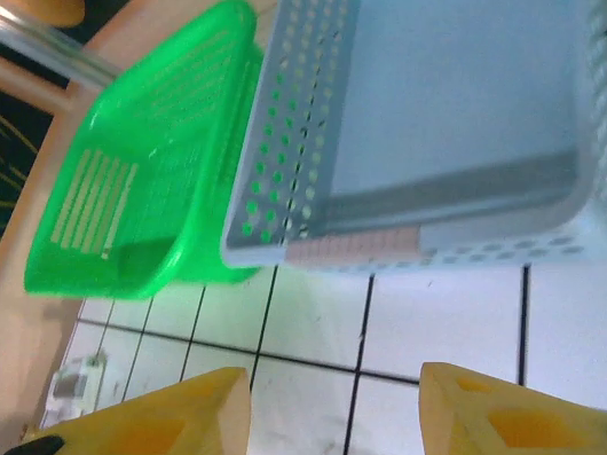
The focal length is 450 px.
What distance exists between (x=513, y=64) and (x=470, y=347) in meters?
0.17

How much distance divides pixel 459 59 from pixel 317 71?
4.44 inches

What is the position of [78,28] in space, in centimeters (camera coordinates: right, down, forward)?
(-33.1, -29.3, 67.1)

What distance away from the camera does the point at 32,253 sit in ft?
1.80

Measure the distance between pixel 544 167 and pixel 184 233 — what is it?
21.6 cm

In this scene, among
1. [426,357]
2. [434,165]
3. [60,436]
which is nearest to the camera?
[60,436]

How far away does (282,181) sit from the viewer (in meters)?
0.32

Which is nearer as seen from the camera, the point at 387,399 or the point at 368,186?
the point at 387,399

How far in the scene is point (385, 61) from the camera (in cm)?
36.0

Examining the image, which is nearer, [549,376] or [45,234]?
[549,376]

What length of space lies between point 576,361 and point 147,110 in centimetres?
53.0

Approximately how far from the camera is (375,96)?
13.94 inches

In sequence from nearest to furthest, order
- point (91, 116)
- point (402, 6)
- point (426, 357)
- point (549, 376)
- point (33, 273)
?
point (549, 376)
point (426, 357)
point (402, 6)
point (33, 273)
point (91, 116)

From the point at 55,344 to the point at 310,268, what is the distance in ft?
1.99

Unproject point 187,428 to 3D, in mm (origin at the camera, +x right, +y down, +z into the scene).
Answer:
(-17, 30, 68)

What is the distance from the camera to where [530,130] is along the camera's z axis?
249mm

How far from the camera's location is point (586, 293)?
20.5 cm

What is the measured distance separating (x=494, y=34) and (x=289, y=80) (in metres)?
0.15

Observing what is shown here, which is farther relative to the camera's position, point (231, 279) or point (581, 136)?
point (231, 279)

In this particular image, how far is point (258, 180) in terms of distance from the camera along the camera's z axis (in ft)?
1.00

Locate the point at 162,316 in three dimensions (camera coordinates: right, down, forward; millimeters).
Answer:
(-147, 93, 476)

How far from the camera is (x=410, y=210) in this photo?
0.29 metres

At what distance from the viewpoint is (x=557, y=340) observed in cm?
20.7
